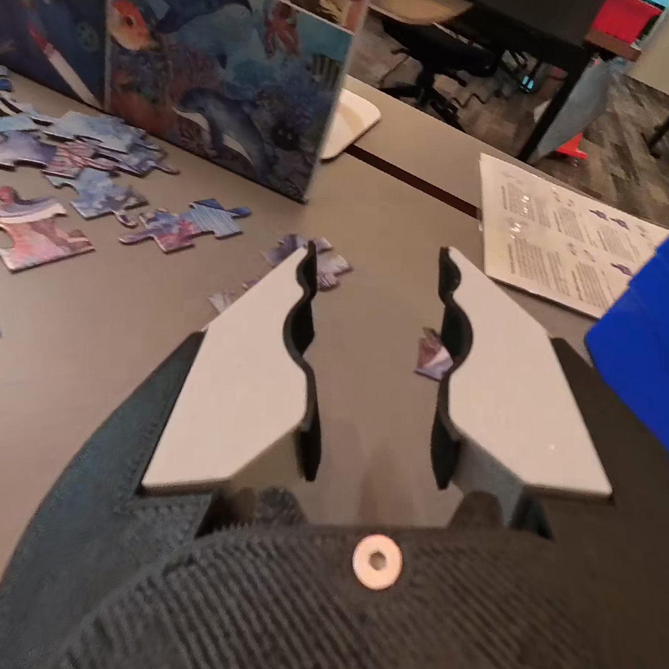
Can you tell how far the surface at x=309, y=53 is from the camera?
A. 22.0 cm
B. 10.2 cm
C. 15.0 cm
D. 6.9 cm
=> A
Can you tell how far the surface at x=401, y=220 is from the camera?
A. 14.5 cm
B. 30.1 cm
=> B
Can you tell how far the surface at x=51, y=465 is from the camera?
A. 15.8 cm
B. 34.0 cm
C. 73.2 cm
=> A
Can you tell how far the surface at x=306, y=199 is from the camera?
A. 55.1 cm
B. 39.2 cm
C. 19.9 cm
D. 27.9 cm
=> D
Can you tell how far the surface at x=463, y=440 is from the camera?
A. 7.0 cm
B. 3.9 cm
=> A
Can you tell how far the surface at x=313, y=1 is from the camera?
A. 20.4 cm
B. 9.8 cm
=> A
